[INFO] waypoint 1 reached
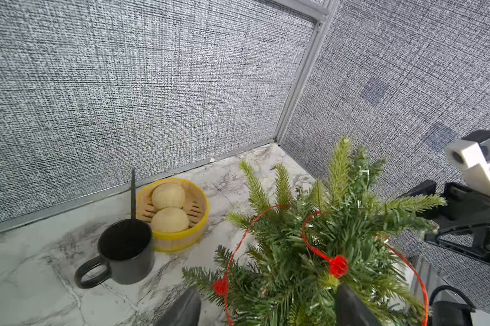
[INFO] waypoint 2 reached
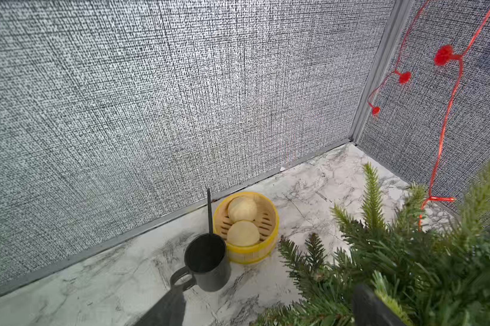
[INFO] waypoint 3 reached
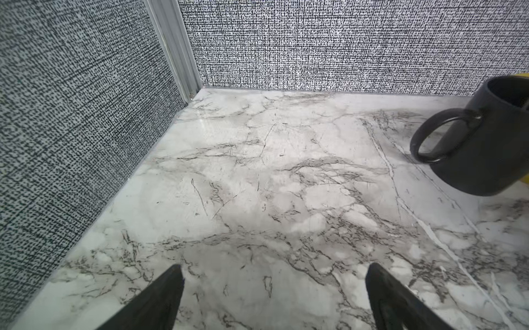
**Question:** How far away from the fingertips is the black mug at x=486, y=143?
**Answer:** ~9.4 inches

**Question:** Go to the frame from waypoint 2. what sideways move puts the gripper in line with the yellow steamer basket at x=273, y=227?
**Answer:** 1.0 inches right

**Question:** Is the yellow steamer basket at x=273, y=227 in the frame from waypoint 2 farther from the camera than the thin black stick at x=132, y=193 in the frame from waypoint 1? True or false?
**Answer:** true

